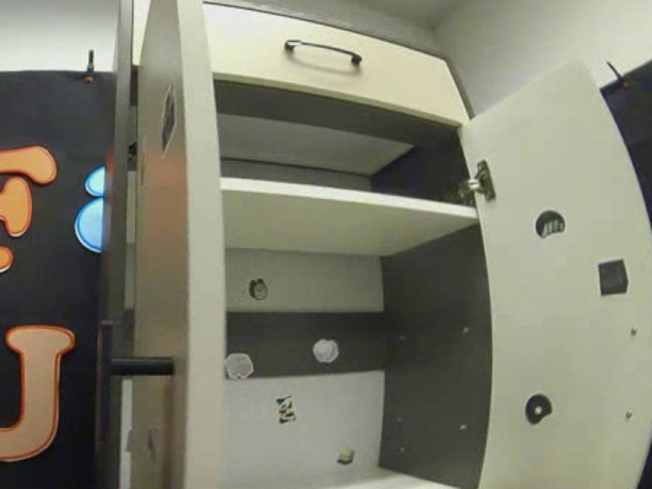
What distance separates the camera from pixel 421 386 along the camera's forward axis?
1.154ft

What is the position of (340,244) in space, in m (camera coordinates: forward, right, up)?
(0.363, 0.012, 0.000)

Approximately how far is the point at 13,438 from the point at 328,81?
39.0 centimetres

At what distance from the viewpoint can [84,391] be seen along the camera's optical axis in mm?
326

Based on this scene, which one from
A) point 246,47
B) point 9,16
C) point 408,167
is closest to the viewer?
point 246,47

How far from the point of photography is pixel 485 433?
277mm

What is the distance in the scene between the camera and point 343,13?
1087 millimetres

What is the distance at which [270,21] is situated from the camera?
27.1 cm

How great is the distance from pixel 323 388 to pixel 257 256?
13.4 centimetres

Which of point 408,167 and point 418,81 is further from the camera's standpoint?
point 408,167

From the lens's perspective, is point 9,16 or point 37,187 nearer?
point 37,187

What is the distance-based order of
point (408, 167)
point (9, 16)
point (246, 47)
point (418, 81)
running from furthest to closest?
point (9, 16)
point (408, 167)
point (418, 81)
point (246, 47)

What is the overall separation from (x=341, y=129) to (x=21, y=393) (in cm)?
34.5

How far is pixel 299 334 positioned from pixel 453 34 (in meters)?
1.160

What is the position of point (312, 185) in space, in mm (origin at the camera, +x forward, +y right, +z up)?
(398, -9, 57)

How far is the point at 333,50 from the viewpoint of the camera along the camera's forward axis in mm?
279

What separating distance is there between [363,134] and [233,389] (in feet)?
0.766

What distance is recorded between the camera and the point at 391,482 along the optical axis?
320mm

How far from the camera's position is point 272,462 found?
33.5 centimetres

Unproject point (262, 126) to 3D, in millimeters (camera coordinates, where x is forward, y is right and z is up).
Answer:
(308, -39, 90)

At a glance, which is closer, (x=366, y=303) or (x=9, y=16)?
(x=366, y=303)

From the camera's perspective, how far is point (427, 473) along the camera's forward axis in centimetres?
31.7

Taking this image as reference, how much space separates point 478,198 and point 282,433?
0.246 m
